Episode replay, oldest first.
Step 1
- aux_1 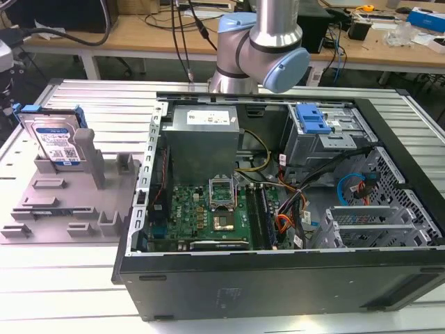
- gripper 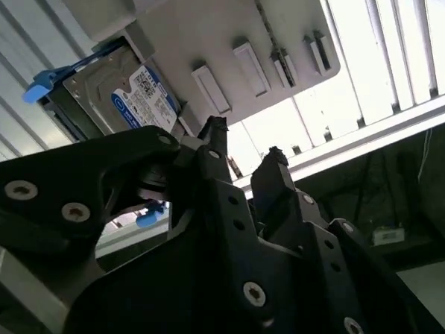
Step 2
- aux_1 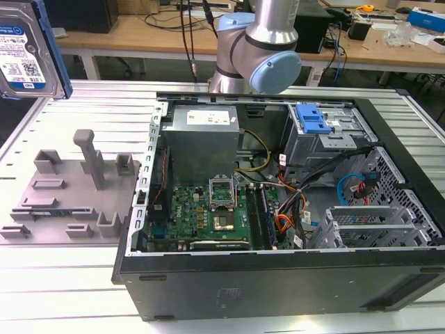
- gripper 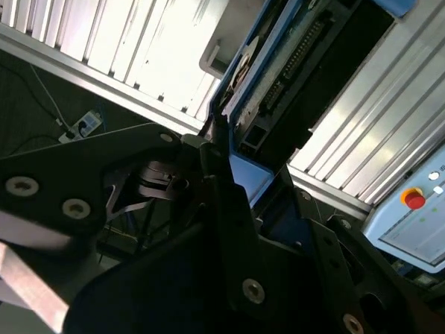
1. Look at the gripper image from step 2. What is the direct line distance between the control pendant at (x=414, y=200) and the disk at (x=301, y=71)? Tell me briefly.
Approximately 19.7 inches.
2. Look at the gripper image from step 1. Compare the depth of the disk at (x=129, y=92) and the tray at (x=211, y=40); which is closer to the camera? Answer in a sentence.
The disk sits closer.
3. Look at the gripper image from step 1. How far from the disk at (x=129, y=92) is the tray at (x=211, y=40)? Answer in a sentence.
The distance is about 4.3 inches.
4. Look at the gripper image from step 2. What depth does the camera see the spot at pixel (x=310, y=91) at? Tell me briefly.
Roughly 4.1 inches from the viewpoint.
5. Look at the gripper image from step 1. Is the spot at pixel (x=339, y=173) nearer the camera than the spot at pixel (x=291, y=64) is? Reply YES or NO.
NO.
